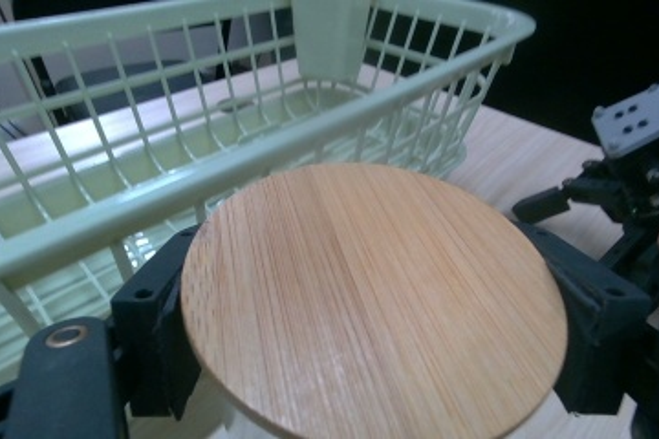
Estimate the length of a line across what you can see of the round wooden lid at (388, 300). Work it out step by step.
Physical span ≈ 6.8 cm
Opposite edges: (183, 300), (561, 300)
Span in pixels = 561 - 183 = 378 px
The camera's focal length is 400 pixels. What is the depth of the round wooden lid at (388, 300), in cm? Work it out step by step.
Depth = focal length · physical span / span in pixels = 400 · 6.8 / 378 = 7.2 cm
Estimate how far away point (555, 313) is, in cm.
7.0
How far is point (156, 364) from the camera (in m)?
0.069
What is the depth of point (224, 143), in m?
0.376
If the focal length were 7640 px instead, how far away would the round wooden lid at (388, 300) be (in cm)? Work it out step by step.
Depth = focal length · physical span / span in pixels = 7640 · 6.8 / 378 = 137.4 cm
